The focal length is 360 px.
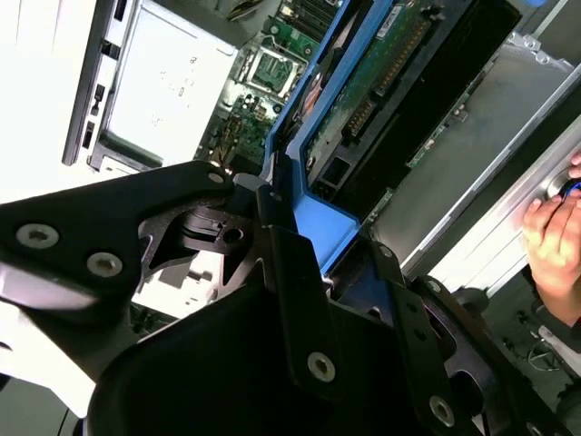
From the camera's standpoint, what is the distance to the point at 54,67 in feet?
1.419

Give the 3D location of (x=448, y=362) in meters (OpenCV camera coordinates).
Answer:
(0.047, 0.044, 0.106)

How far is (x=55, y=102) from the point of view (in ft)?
1.490

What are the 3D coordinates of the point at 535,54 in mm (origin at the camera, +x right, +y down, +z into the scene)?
(196, -129, 282)

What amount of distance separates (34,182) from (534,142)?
0.615 meters

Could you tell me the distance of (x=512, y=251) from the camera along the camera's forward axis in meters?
0.560

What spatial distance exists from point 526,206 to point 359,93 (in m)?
0.503

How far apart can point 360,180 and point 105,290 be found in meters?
0.094

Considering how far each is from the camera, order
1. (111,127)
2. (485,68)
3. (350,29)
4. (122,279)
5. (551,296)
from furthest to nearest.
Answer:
(551,296)
(485,68)
(111,127)
(350,29)
(122,279)

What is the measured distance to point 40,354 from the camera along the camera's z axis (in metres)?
0.066

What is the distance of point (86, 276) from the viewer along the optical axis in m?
0.064

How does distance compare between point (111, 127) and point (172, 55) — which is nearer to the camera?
point (172, 55)

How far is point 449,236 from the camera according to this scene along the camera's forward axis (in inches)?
13.48

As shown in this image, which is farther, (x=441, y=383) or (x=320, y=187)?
(x=320, y=187)

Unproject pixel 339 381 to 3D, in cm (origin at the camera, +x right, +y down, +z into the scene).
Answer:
(0.9, 3.0, 6.5)

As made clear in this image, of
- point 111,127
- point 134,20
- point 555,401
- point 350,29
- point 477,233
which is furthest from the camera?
point 555,401

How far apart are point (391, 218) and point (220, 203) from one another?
1.290ft

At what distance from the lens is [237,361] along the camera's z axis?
6.7 centimetres

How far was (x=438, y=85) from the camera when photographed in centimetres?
11.4

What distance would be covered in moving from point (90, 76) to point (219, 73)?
9.9 cm

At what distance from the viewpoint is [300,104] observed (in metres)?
0.214

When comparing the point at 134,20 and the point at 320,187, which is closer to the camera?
the point at 320,187

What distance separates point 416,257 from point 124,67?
0.312 metres
